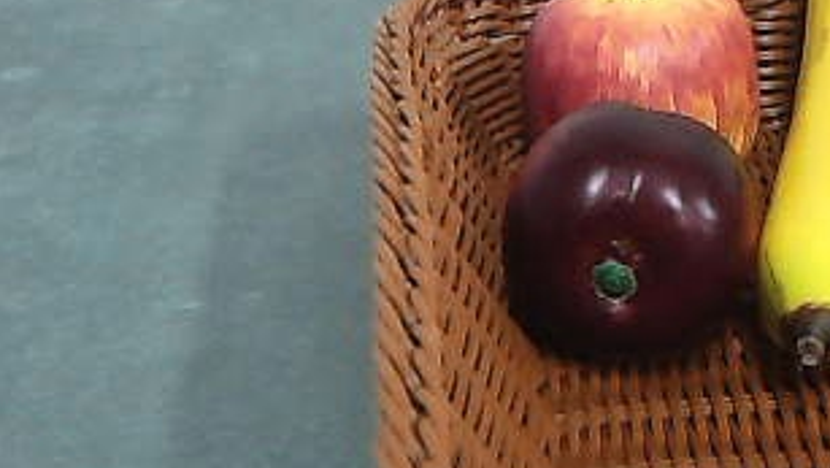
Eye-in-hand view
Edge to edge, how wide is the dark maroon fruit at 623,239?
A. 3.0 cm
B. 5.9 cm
B
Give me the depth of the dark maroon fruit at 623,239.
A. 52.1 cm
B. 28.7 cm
B
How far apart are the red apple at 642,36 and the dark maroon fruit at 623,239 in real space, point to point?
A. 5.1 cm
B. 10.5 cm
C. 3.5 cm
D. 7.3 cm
D
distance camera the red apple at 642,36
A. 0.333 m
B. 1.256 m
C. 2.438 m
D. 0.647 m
A
